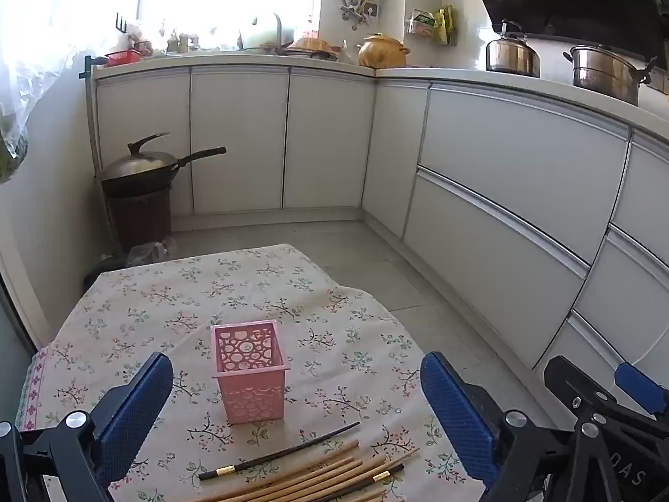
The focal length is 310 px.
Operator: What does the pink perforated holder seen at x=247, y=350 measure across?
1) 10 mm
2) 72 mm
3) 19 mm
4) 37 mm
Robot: 2
